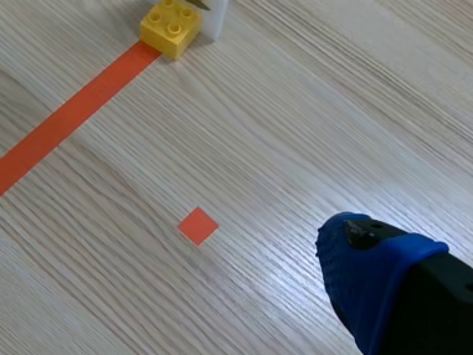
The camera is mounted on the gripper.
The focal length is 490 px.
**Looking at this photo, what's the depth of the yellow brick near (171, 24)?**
roughly 335 mm

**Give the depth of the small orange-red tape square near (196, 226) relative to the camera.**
roughly 314 mm

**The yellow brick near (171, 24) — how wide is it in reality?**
roughly 35 mm

